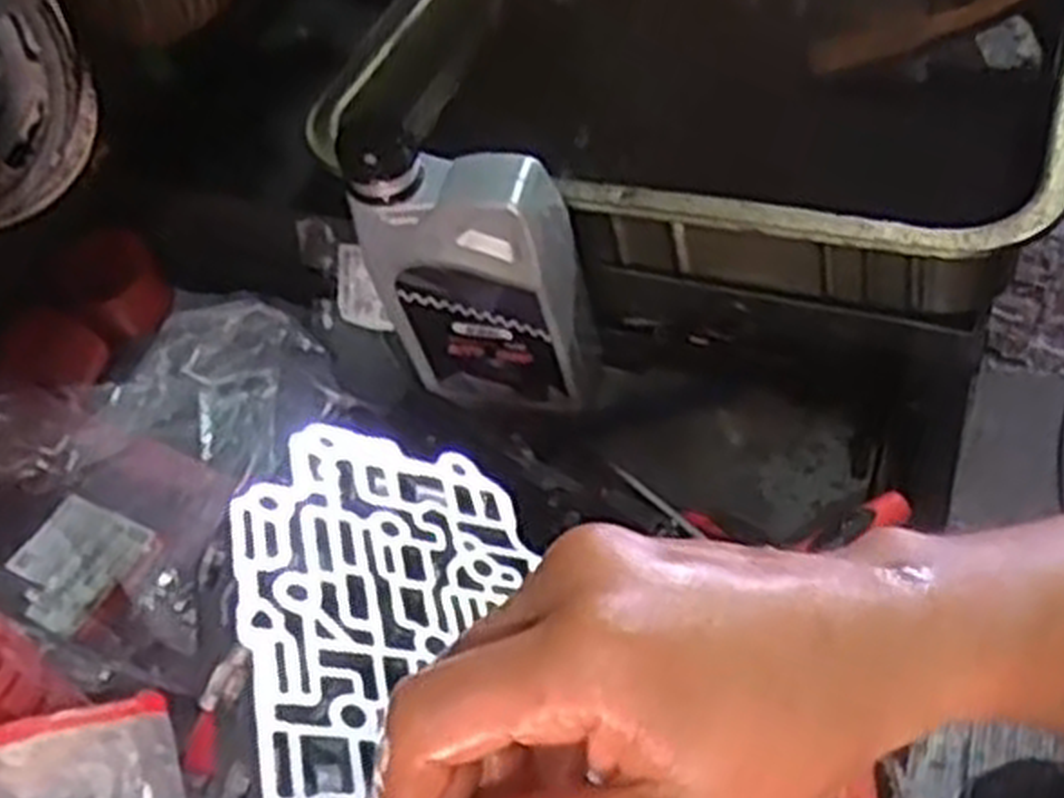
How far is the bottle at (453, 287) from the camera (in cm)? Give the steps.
Edges: (388, 130), (452, 402)
True size: about 16.9 cm
Size in the image = sqrt((452 - 388)^2 + (402 - 130)^2) = 279 px
Focal length: about 1170 px
Depth = focal length * true size / size in the image = 1170 * 16.9 / 279 = 70.9 cm
